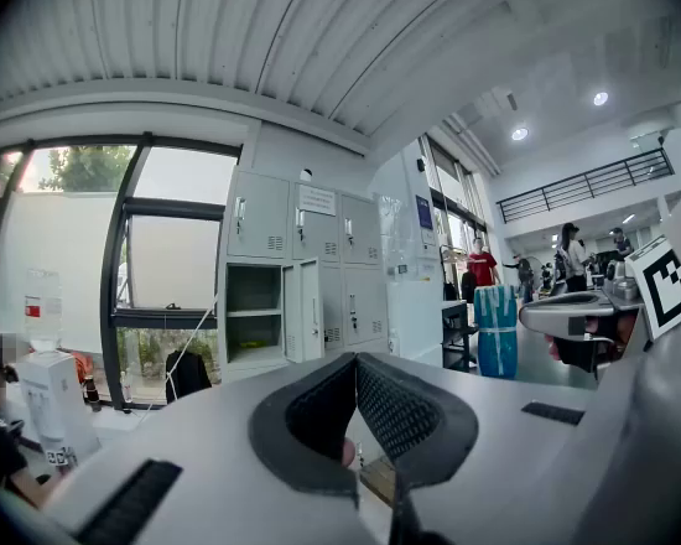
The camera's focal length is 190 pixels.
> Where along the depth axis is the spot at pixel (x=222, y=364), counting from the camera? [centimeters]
The spot at pixel (x=222, y=364) sits about 66.5 cm away.
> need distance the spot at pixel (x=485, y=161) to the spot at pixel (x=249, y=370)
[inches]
roughly 292.2 in
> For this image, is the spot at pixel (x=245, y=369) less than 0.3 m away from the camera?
No.
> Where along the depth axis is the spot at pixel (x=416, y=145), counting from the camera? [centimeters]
It's about 260.5 cm away.
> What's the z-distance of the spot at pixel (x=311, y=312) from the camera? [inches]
27.4 in from the camera.
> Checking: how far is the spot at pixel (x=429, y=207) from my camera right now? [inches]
Depth: 95.4 in.
